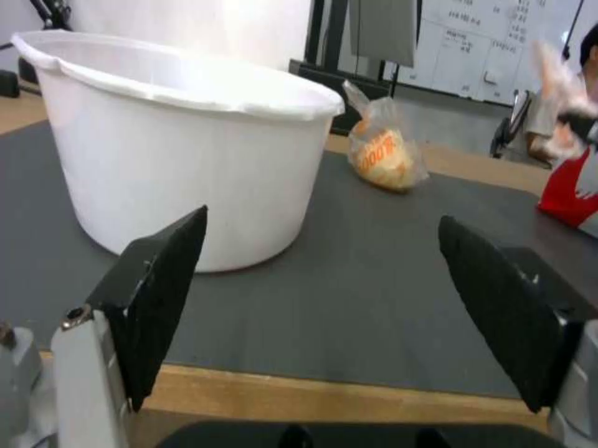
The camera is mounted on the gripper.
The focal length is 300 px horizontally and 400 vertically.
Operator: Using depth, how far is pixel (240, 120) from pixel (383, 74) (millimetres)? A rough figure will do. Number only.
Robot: 2648
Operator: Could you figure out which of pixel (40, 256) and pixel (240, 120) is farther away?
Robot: pixel (40, 256)
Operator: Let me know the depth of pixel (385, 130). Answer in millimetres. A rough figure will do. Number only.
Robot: 399
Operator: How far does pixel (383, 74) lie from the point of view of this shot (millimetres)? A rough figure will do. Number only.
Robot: 2533
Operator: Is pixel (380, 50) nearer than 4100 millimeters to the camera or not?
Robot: Yes.
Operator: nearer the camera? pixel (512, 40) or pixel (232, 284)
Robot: pixel (232, 284)
